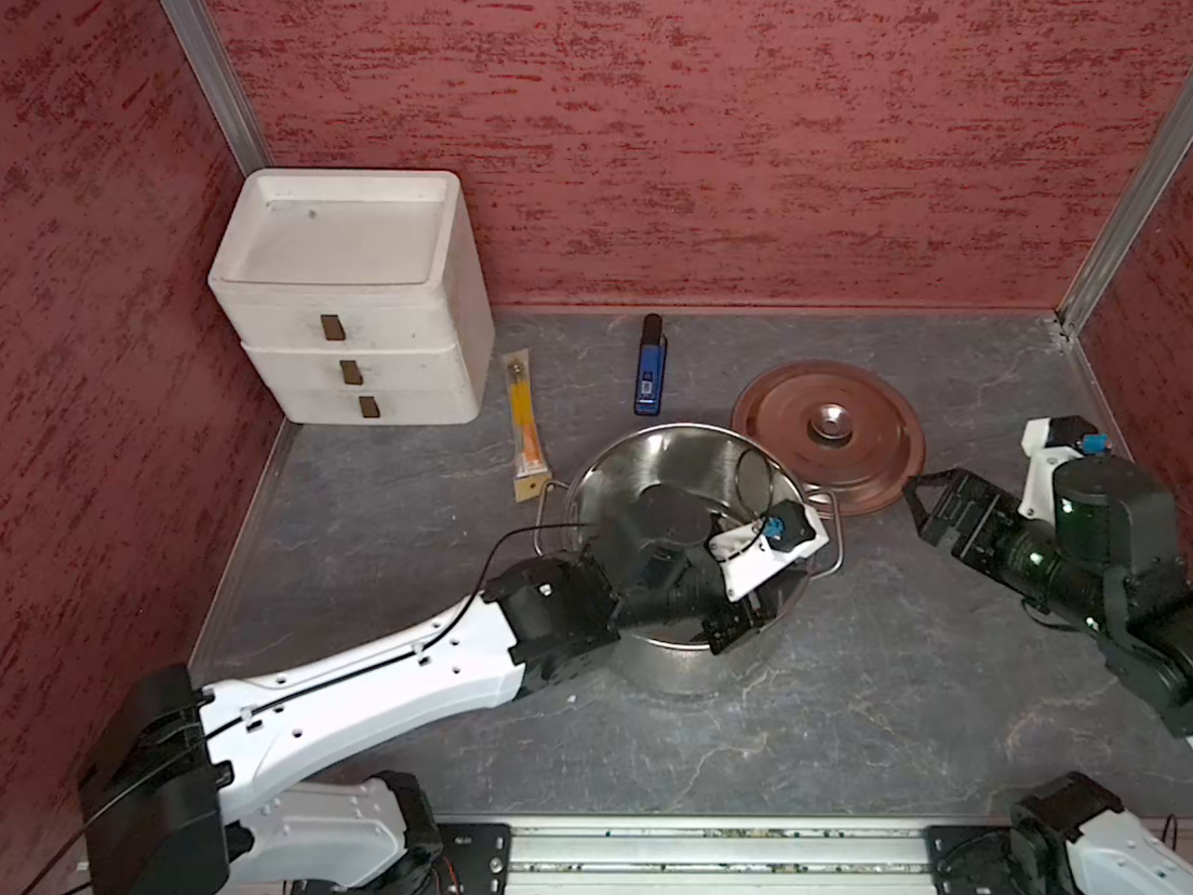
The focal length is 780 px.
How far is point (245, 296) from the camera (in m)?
0.924
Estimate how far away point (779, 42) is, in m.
0.930
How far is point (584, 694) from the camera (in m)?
0.863
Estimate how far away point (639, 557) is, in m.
0.536
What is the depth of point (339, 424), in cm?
108.1
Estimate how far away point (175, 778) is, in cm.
39.8
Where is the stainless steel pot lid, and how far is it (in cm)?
(849, 429), 106.8 cm
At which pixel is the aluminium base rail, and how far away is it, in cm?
(564, 871), 76.5 cm
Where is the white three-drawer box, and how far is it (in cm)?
(352, 295), 91.4 cm
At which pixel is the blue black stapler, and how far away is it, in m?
(654, 344), 1.133 m
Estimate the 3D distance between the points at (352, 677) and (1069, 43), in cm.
100.1
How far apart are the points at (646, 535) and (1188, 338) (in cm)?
85.6
